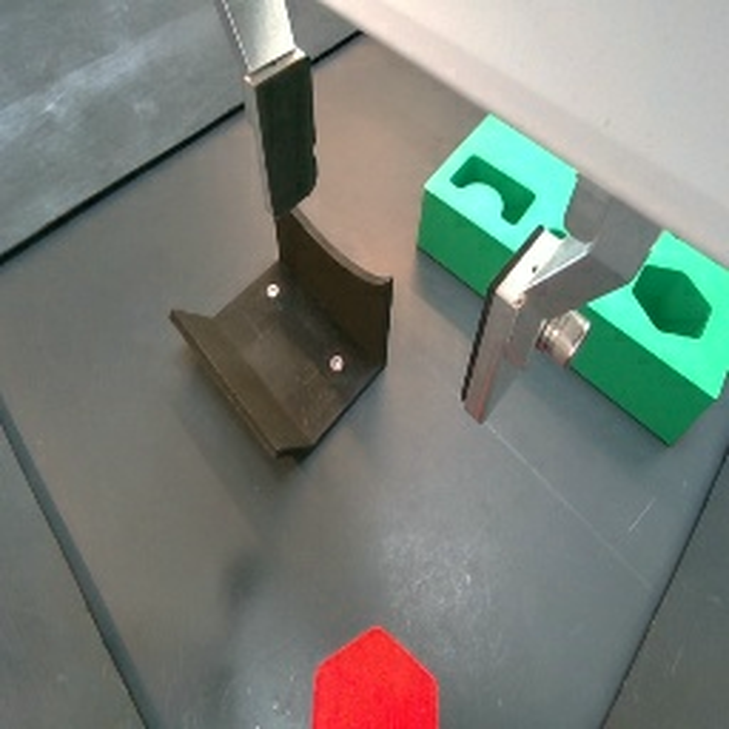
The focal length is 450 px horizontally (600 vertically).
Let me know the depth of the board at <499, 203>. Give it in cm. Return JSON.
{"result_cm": 35.1}
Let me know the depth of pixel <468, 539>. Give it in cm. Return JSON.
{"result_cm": 28.7}
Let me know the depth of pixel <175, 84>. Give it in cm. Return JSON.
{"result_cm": 44.9}
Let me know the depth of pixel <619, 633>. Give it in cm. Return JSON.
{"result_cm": 26.3}
